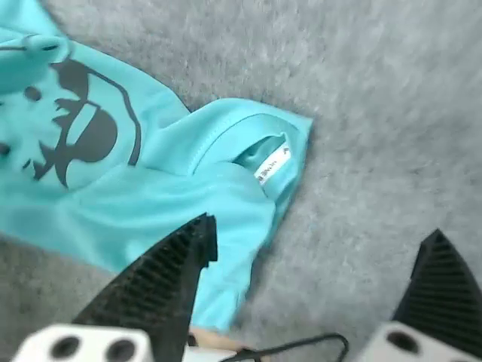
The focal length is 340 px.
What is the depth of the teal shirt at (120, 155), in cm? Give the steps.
True size: about 13.7 cm
Edge pixels: (77, 257), (154, 79)
Size in pixels = sqrt((154 - 77)^2 + (257 - 79)^2) = 194 px
Distance from the camera = focal length * true size / size in pixels = 340 * 13.7 / 194 = 24.0 cm
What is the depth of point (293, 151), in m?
0.234
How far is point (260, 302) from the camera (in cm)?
26.0
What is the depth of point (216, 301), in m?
0.253
